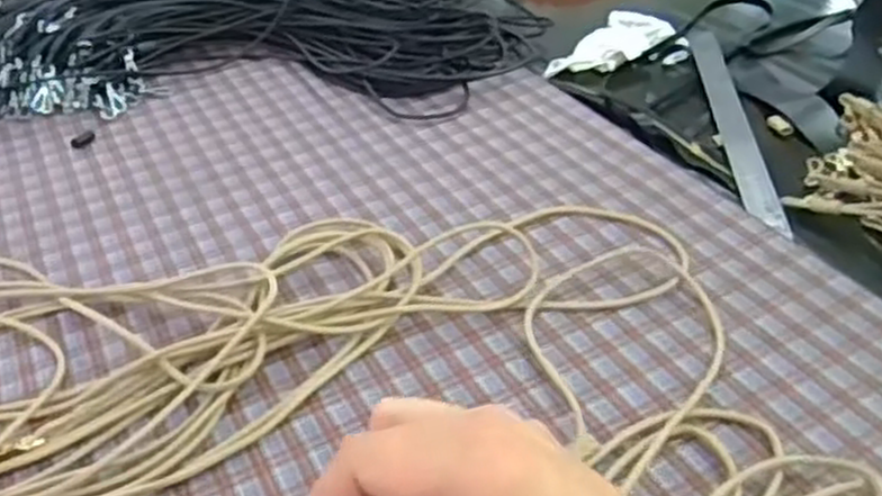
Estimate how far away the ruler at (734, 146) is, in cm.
75.3
